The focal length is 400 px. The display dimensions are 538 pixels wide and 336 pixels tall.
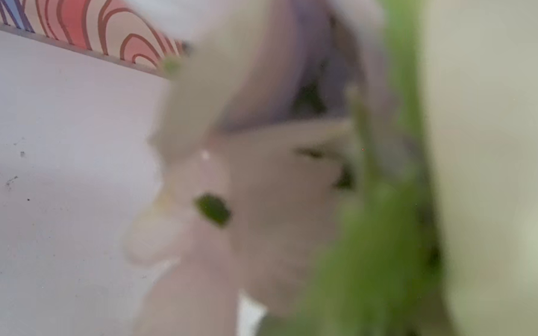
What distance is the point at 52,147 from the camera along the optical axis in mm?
403

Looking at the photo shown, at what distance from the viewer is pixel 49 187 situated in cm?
37.4

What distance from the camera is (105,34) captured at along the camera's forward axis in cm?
54.0

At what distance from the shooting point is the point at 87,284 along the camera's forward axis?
333 millimetres

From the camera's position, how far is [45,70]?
464 mm

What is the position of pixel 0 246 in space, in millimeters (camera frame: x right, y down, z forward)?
(-180, 48, 327)

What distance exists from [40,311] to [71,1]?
13.48 inches

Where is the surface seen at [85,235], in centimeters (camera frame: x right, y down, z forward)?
(-13.8, 4.8, 35.9)

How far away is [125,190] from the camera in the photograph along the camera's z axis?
0.404 meters

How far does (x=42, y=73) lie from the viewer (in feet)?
1.509

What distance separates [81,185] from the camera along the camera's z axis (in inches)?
15.26

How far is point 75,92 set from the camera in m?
0.463

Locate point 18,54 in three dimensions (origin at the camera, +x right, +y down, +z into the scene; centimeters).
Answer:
(-24.8, -11.2, 46.4)
